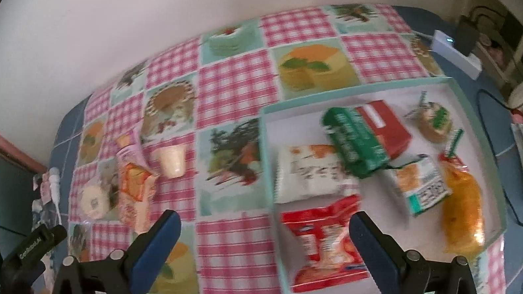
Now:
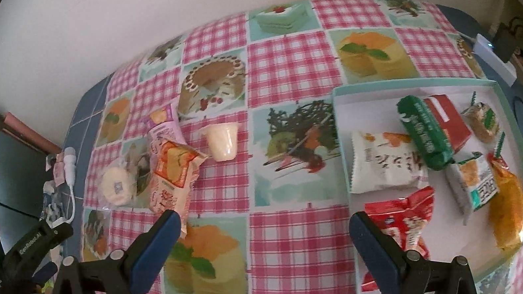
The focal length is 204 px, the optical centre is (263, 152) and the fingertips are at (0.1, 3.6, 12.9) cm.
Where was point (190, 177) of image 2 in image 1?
[147, 192]
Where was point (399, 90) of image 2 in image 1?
[334, 101]
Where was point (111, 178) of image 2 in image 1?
[89, 195]
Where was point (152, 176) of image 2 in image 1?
[119, 192]
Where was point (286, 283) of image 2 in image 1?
[229, 283]
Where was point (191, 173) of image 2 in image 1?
[148, 189]
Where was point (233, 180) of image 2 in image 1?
[183, 194]
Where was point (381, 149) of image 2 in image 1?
[307, 161]
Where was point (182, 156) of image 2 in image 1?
[139, 175]
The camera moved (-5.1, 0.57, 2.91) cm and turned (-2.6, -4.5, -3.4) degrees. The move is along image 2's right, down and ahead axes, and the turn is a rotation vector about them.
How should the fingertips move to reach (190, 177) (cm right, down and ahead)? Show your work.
Match in image 1: (147, 192)
Lens distortion: too large to triangulate
Depth by eye ≈ 19.6 cm
Right of the camera ≈ -7.4 cm
Down from the camera ≈ 2.5 cm
From the fingertips = (right, down, depth) - fingertips = (-7.4, 2.5, 19.6) - (0.1, 3.6, 12.9) = (-7.5, -1.1, 6.7) cm
Between the fingers? no
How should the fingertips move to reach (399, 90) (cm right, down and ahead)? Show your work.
Match in image 1: (334, 101)
Lens distortion: too large to triangulate
Depth by eye ≈ 18.2 cm
Right of the camera ≈ 15.2 cm
Down from the camera ≈ -6.9 cm
From the fingertips = (right, down, depth) - fingertips = (15.2, -6.9, 18.2) - (0.1, 3.6, 12.9) = (15.1, -10.5, 5.3) cm
Between the fingers? no
